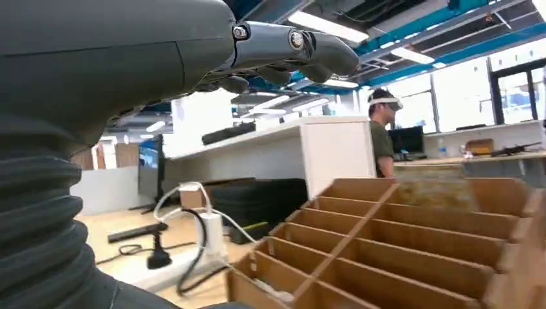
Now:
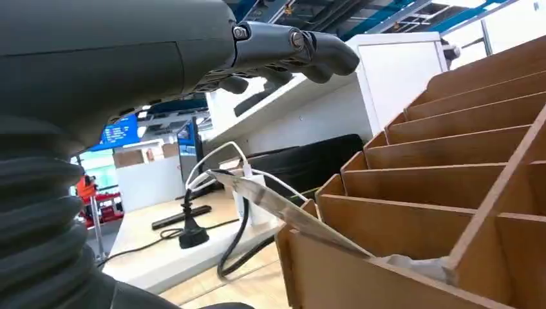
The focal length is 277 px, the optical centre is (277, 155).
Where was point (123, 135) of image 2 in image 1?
hidden
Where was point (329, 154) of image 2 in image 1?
[277, 195]
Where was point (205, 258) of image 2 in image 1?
[167, 278]
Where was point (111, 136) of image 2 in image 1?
hidden
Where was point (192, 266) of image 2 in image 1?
[156, 283]
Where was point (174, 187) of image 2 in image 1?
[128, 196]
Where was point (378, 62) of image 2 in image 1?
[317, 136]
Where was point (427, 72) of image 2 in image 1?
[354, 146]
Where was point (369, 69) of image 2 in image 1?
[310, 142]
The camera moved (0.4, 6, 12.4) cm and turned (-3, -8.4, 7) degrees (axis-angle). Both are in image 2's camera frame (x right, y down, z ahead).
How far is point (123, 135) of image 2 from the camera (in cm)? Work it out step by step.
In image 1: hidden, so can't triangulate
Estimated depth ~ 590.3 cm
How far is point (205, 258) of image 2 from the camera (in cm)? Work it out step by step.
In image 1: (167, 278)
Lens distortion: small
Corrected for the turn = (167, 278) rotated by (3, 8.4, -7) degrees = (227, 266)
Shift in x = 227 - 205 = 22 px
Pixels from centre = 227 - 277 = -50 px
Depth = (focal length * move right - pixels from centre * move ahead) / shift = (277 * 0.4 - (-50) * 12.4) / 22 = (110.8 - (-620)) / 22 = 730.8 / 22 = 33.2 cm
